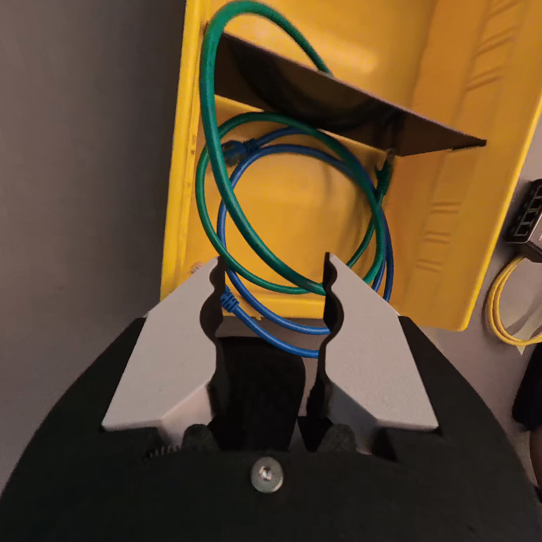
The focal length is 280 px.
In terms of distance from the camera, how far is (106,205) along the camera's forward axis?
0.200 m

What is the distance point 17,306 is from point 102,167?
114 mm

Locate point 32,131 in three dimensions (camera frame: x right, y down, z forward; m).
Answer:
(-0.148, -0.085, 0.179)

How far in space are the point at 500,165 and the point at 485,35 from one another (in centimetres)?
10.1

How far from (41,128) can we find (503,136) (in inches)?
11.90

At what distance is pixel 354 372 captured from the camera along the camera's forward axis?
7.2 cm

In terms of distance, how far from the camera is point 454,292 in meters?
0.210

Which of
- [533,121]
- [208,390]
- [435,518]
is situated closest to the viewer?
[435,518]

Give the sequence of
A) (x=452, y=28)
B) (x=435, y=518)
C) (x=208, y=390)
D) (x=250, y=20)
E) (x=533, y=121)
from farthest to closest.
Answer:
1. (x=452, y=28)
2. (x=250, y=20)
3. (x=533, y=121)
4. (x=208, y=390)
5. (x=435, y=518)

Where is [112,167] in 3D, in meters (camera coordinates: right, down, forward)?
(-0.109, -0.070, 0.196)

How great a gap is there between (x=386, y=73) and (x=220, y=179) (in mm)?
216

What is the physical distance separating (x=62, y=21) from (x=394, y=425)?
262mm

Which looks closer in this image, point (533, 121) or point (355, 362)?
point (355, 362)

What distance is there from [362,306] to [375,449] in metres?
0.045

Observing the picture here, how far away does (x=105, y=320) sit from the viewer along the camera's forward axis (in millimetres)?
216

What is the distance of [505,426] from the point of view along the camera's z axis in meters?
0.458

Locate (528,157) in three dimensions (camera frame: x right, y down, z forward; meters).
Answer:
(0.304, -0.131, 0.327)

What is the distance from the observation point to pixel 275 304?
0.677 ft

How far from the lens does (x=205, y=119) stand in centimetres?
11.7

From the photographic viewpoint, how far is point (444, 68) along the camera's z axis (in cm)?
23.3

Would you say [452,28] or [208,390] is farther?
[452,28]

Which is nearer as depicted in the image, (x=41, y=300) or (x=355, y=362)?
(x=355, y=362)

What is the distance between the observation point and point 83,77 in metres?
0.181
